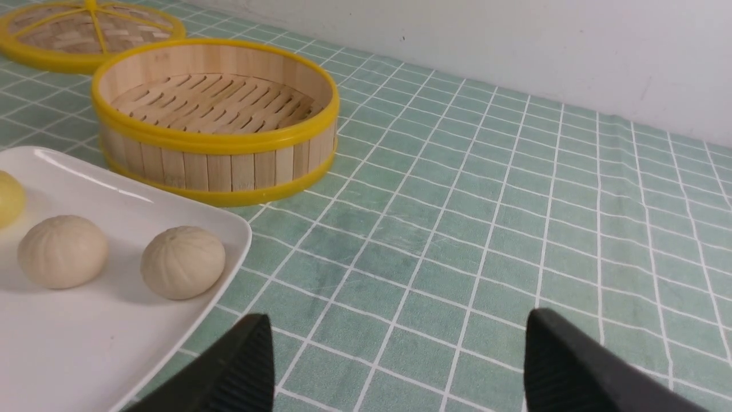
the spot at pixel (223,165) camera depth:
0.421 metres
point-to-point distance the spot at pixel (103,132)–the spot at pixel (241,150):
0.124 metres
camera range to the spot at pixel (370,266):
0.412 metres
